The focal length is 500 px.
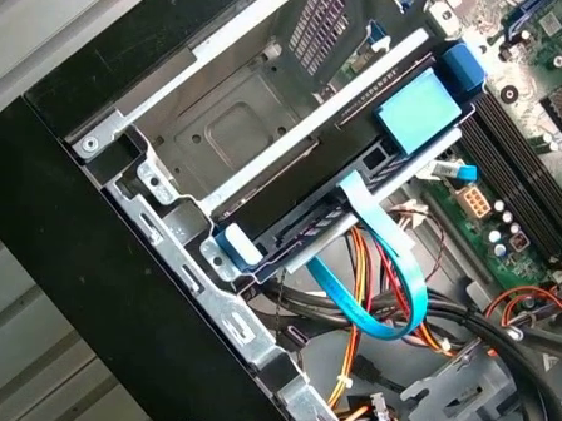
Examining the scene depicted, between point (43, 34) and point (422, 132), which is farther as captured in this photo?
point (43, 34)

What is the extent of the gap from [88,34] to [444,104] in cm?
24.5

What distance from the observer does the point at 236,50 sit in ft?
0.951

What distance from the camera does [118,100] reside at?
162mm

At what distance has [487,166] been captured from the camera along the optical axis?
0.337 metres

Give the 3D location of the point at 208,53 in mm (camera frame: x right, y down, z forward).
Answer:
(-25, -53, 170)

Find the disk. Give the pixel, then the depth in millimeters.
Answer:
(338, 171), 189 millimeters

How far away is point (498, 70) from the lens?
34.9cm

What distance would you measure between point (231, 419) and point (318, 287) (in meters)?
0.187

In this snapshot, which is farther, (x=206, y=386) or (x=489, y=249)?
(x=489, y=249)

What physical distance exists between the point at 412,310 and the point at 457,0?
0.811ft

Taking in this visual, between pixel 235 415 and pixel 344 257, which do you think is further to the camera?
pixel 344 257

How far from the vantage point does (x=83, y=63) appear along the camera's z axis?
156 millimetres

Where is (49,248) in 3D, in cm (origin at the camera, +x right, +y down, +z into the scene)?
(-7.4, 1.2, 15.2)

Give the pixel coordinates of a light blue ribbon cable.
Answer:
[414,285]

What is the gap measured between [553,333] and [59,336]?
1.056ft

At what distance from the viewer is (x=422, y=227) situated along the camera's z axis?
348mm

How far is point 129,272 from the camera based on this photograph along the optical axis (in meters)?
0.156

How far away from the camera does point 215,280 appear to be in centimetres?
17.3
